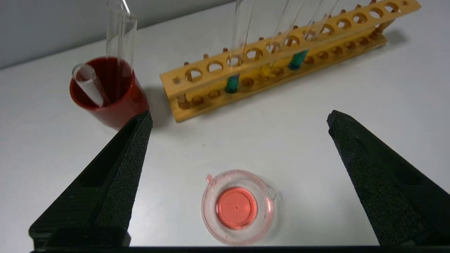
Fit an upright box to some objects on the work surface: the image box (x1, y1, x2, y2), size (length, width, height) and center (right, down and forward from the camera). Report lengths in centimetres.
1. clear plastic container: [202, 170, 276, 245], [9.6, 9.2, 1.9], [1.8, 10.9, 30.6] cm

